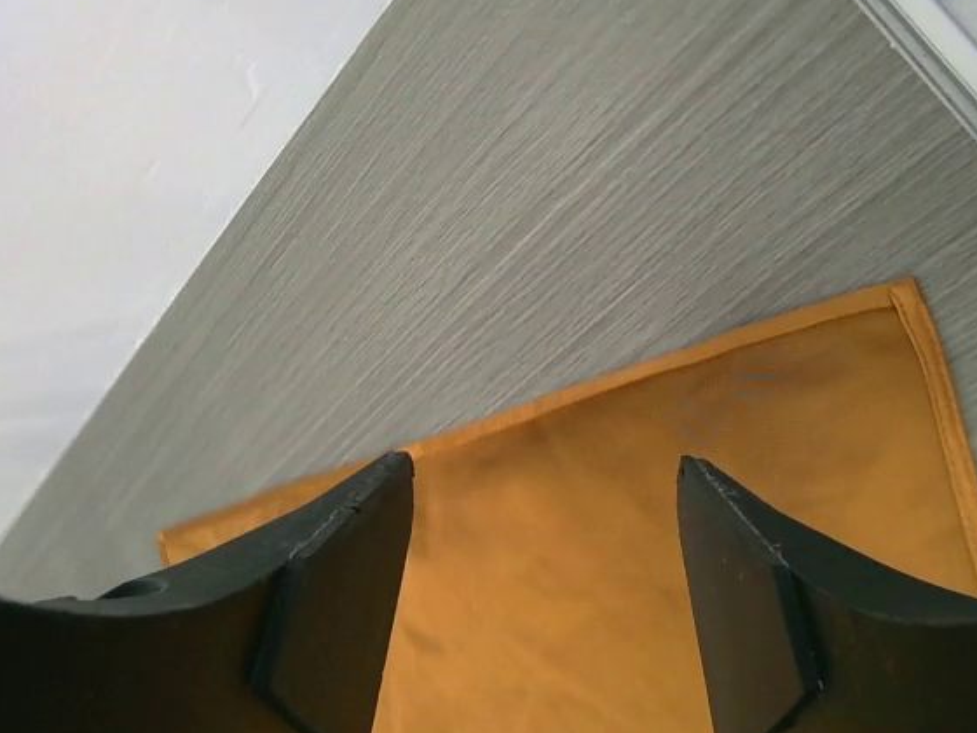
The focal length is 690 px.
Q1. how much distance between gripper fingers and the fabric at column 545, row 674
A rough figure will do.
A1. approx. 191 mm

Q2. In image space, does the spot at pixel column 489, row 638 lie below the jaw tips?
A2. yes

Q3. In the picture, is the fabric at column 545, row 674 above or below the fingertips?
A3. below

